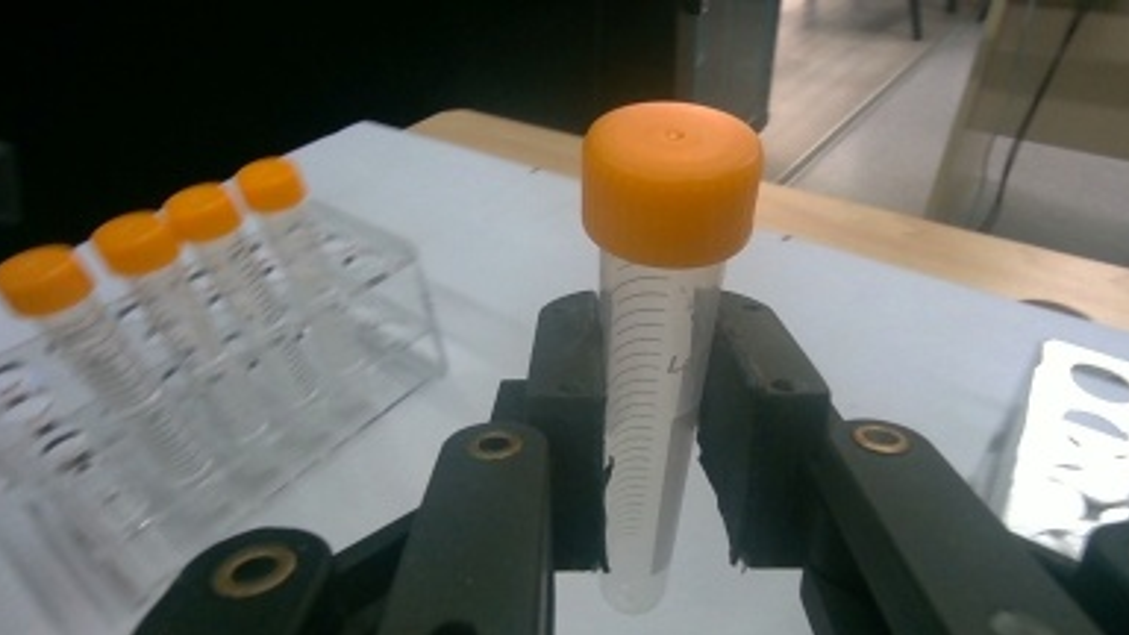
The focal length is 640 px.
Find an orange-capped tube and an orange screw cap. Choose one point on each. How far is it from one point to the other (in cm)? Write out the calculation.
Orange-capped tube: pixel (671, 154), depth ~ 6.5 cm
Orange screw cap: pixel (136, 242), depth ~ 18.9 cm
Gap in the image plane ~ 14.7 cm
Depth gap = 18.9 - 6.5 = 12.4 cm
Total distance = sqrt(gap in the image plane**2 + depth gap**2) = sqrt(14.7**2 + 12.4**2) = 19.2 cm
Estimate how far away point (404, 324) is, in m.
0.300
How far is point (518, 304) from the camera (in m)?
0.358
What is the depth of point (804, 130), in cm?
216.8
